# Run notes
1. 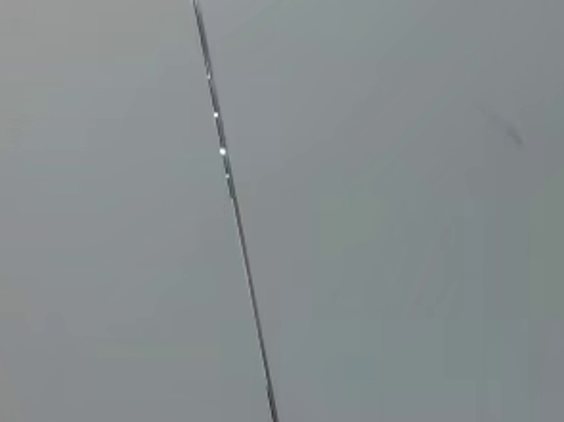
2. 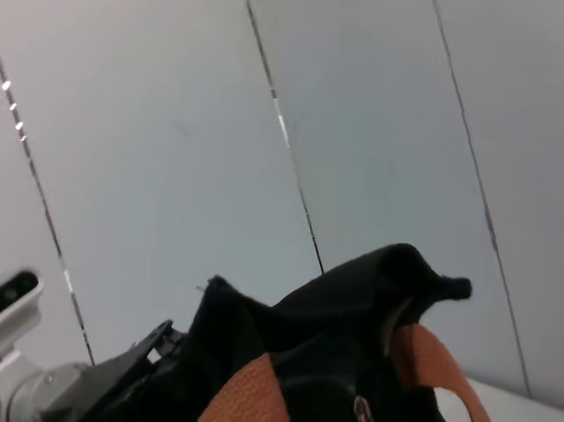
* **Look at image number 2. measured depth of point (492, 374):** 65.1 cm
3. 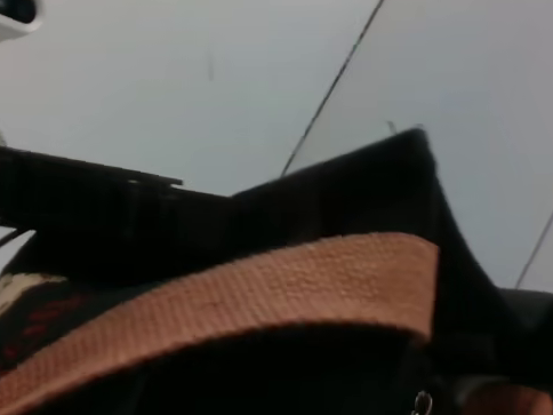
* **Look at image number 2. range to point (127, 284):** 83.4 cm
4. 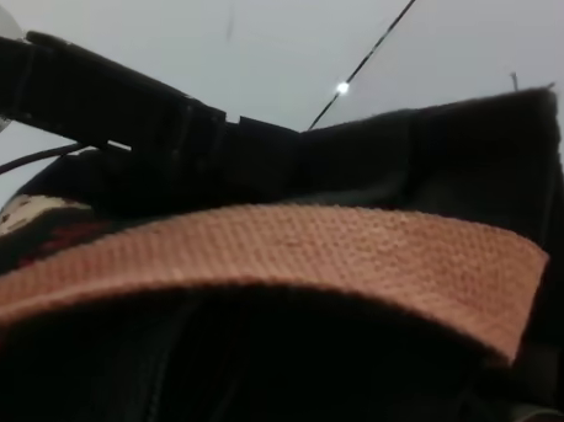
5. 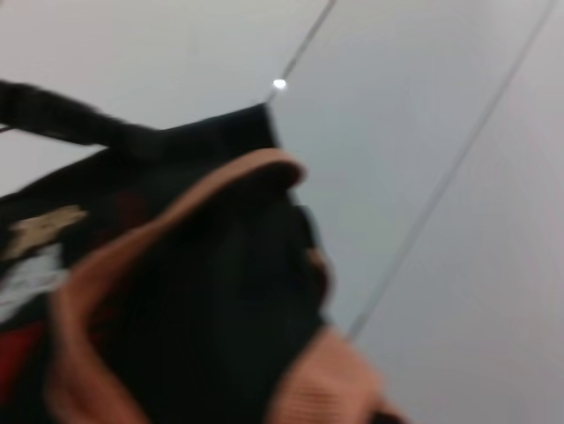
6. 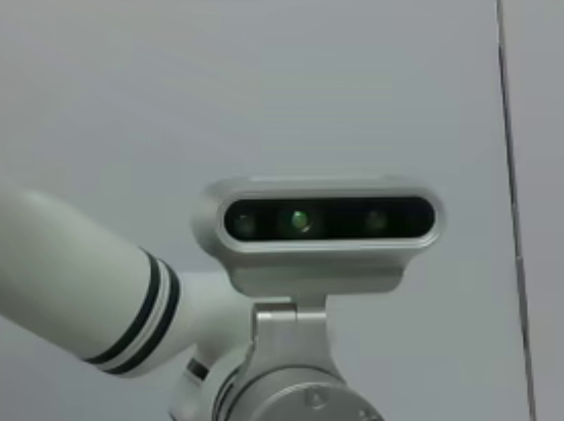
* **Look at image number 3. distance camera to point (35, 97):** 76.3 cm
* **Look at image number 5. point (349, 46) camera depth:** 88.2 cm
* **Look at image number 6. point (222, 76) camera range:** 82.3 cm
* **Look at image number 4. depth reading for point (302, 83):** 89.0 cm
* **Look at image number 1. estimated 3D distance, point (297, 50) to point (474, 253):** 21.9 cm
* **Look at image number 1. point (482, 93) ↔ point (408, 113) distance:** 6.6 cm
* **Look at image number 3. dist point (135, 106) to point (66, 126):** 8.2 cm
